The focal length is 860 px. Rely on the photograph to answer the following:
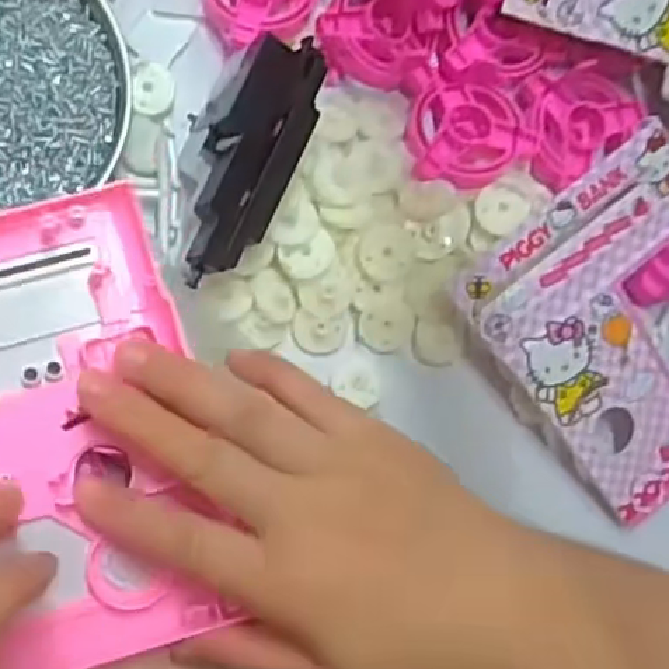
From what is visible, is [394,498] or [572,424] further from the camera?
[572,424]

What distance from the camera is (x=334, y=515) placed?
0.28 m

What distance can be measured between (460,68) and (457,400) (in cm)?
14.3

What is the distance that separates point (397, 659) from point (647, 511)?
0.18 meters

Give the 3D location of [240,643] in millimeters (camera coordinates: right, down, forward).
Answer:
(-33, 109, 294)

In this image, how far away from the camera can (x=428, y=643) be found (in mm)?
273

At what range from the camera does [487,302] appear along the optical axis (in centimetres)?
37.4

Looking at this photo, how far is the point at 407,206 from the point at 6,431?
0.639 ft

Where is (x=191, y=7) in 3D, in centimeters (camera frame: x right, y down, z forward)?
(-6.3, -13.9, 38.0)

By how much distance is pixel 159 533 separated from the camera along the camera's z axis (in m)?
0.28

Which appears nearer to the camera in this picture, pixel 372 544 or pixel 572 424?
pixel 372 544

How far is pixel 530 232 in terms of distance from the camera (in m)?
0.38

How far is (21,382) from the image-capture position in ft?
0.98

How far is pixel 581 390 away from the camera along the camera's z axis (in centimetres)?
38.6

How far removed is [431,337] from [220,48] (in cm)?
15.4

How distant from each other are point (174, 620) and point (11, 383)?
105 mm

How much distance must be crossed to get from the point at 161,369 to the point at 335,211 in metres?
0.12

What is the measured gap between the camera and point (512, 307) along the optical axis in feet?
1.24

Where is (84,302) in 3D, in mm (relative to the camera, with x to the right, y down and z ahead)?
(-92, -12, 308)

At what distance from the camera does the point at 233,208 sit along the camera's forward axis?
339 millimetres
